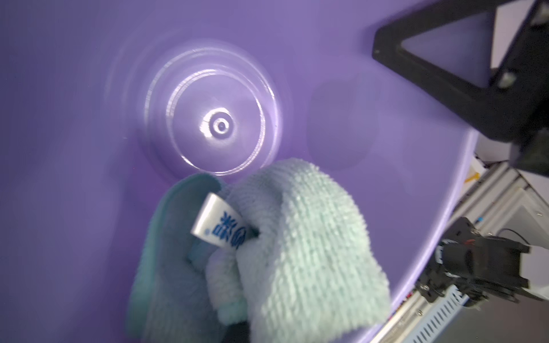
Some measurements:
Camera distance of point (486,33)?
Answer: About 8.3 centimeters
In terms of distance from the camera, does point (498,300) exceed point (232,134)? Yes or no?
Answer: Yes
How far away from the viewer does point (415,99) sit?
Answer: About 11.1 centimeters
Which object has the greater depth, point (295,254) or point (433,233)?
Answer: Point (433,233)
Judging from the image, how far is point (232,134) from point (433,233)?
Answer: About 16.0 centimeters
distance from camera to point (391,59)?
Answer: About 10.5 centimeters
